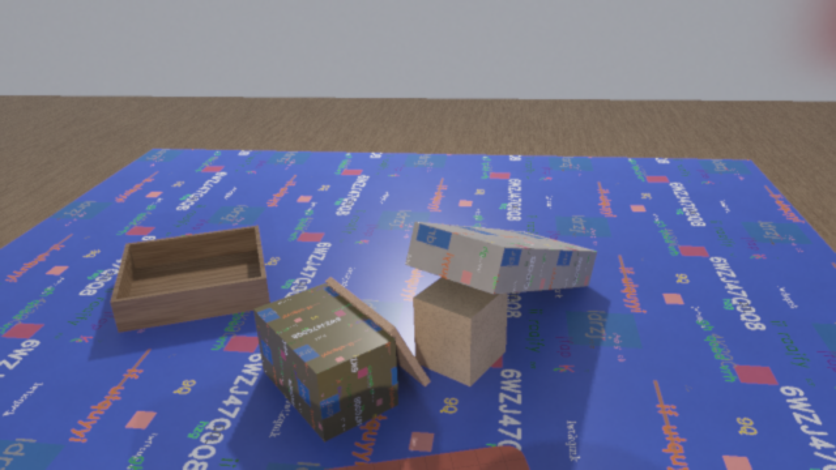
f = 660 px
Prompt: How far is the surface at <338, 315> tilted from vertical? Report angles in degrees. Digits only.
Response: 90

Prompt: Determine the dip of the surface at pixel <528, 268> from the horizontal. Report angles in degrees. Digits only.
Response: 90

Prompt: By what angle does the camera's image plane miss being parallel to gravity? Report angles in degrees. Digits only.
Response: 26

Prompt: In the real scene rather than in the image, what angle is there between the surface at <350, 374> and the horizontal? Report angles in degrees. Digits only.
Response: 90

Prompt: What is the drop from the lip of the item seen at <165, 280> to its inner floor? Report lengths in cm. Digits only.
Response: 3.0

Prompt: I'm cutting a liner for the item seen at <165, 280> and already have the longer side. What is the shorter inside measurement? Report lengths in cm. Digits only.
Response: 12.2

